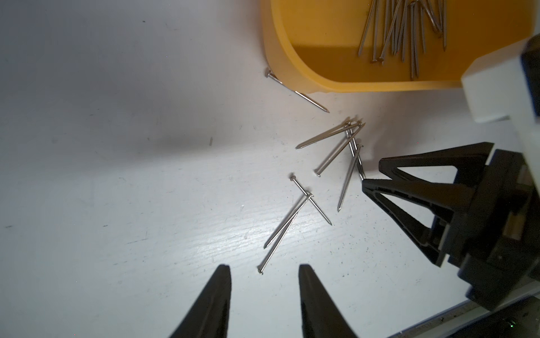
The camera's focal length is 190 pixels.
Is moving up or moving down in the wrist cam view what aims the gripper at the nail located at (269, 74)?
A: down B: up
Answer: B
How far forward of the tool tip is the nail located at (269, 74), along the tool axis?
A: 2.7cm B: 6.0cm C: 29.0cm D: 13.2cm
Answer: D
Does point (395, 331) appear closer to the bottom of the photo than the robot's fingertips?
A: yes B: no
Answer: A
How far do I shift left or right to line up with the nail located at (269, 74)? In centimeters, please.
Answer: right by 0.2cm
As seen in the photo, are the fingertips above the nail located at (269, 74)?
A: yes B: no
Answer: B
